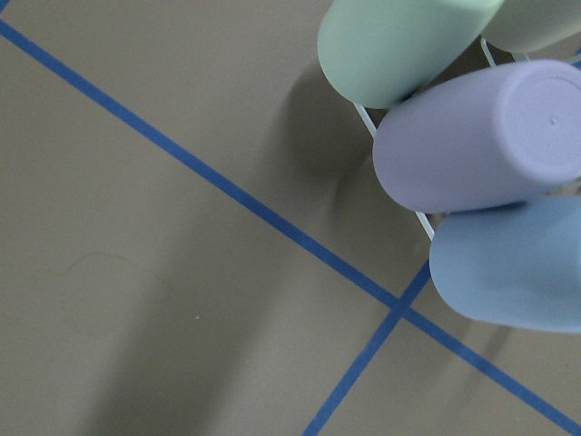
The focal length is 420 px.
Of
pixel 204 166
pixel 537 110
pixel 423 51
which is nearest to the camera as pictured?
pixel 537 110

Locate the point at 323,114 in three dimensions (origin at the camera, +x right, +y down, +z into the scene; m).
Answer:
(0.027, -0.082, 0.338)

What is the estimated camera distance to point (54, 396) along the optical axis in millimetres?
334

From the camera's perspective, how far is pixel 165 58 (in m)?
0.338

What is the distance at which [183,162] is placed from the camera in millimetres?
334

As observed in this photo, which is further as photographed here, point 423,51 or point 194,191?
point 194,191

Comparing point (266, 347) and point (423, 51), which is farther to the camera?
point (266, 347)

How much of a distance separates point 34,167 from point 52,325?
0.127 m

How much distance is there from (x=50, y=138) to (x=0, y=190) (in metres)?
0.058

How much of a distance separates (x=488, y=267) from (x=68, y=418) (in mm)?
333

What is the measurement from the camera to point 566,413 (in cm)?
33.2

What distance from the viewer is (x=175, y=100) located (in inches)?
13.28

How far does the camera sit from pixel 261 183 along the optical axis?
336 millimetres

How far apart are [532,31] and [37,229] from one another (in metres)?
0.381

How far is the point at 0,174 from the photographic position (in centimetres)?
33.6

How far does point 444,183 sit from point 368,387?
0.658ft

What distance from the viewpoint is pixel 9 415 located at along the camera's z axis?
0.333m

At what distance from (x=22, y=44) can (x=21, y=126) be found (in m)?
0.067

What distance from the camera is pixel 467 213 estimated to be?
22.5cm

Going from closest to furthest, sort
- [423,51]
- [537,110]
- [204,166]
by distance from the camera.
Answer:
[537,110] < [423,51] < [204,166]

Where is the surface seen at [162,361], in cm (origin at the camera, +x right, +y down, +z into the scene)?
(-10.2, 11.5, 33.4)

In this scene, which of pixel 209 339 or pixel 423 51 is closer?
pixel 423 51

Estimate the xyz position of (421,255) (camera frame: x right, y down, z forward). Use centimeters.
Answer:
(10.5, 3.1, 33.6)
